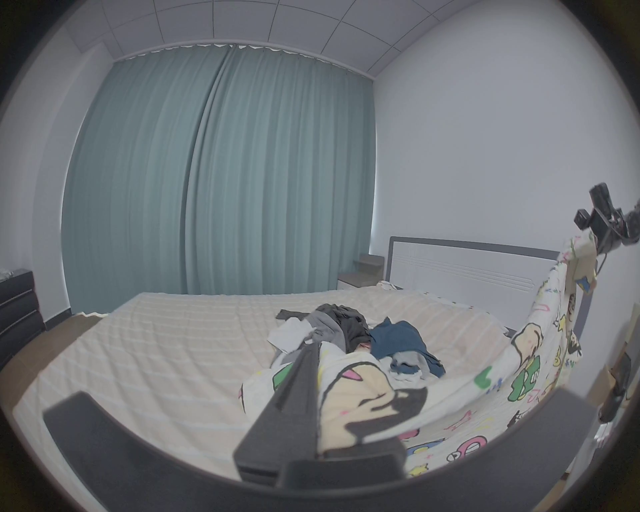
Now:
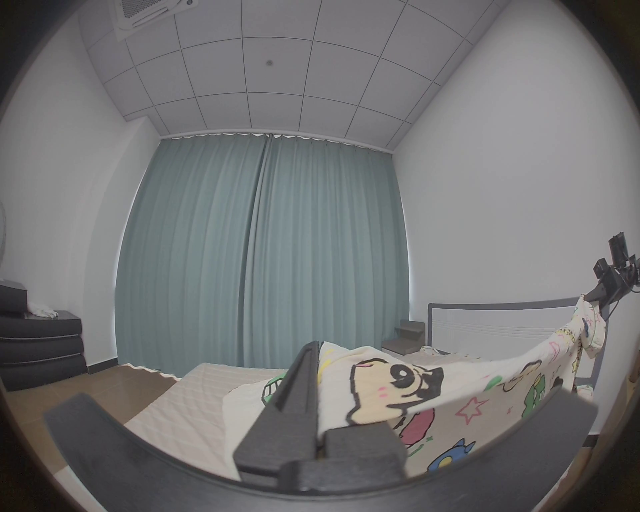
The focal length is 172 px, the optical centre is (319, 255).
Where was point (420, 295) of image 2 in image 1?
[383, 229]
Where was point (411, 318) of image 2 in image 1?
[371, 252]
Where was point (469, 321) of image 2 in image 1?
[432, 258]
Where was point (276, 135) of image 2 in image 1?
[241, 45]
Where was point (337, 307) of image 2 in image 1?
[291, 232]
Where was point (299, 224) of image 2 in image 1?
[253, 137]
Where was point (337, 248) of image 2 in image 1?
[294, 167]
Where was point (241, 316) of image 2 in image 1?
[183, 241]
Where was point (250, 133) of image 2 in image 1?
[211, 44]
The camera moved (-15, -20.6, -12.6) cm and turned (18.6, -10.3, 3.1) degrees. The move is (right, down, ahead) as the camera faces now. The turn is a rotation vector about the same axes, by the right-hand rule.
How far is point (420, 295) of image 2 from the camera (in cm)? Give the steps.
Same point in image 1: (383, 229)
Lens distortion: too large to triangulate
Depth by eye ≈ 163.5 cm
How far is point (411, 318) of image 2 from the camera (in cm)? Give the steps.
Same point in image 1: (371, 252)
Lens distortion: too large to triangulate
Depth by eye ≈ 174.4 cm
